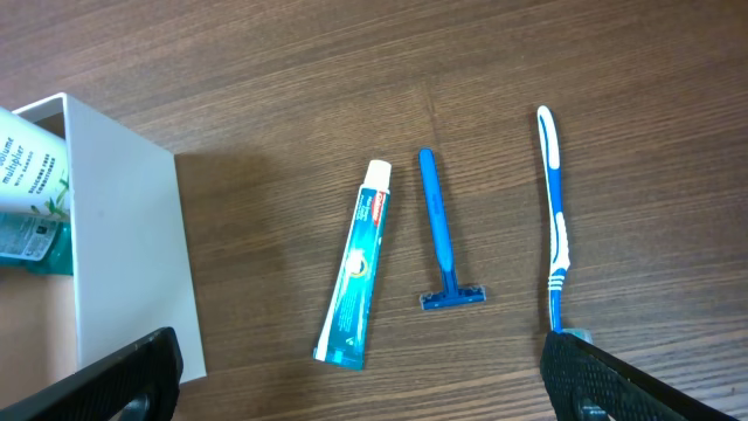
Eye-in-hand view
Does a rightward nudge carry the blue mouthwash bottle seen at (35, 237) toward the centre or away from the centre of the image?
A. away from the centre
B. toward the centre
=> B
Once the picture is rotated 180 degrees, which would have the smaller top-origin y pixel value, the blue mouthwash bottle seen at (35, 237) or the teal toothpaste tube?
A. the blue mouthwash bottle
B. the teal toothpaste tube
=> B
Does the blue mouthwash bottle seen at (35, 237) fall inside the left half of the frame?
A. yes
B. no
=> A
